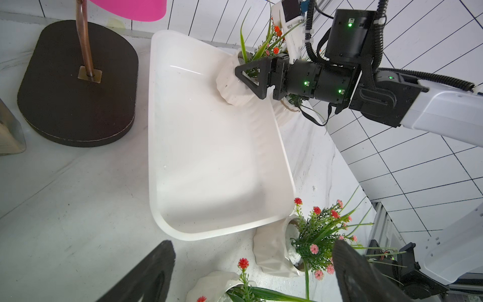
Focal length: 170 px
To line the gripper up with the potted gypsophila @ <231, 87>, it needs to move 1.4 in to the left.
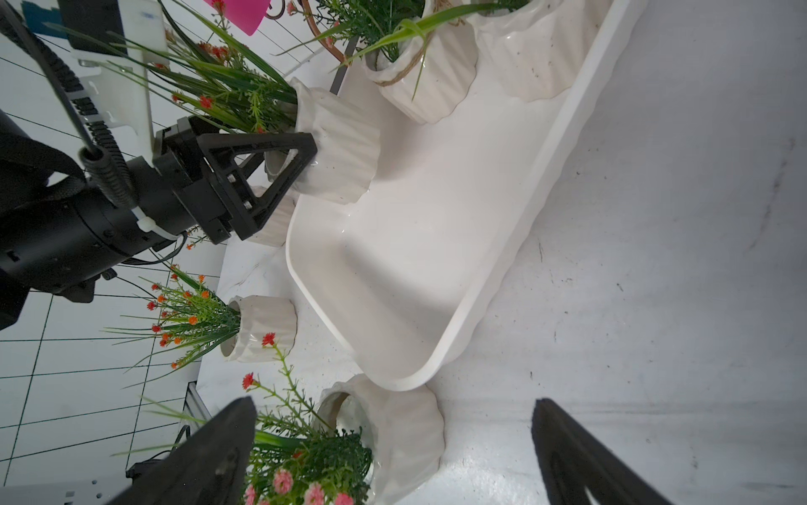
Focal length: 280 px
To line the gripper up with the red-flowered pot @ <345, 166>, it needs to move 1.7 in to the left.
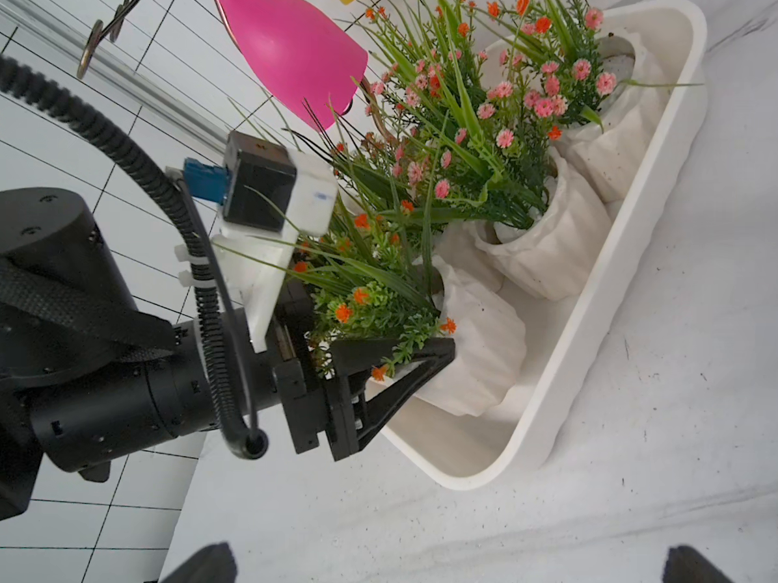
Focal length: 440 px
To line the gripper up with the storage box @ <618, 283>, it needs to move 4.4 in to the right.
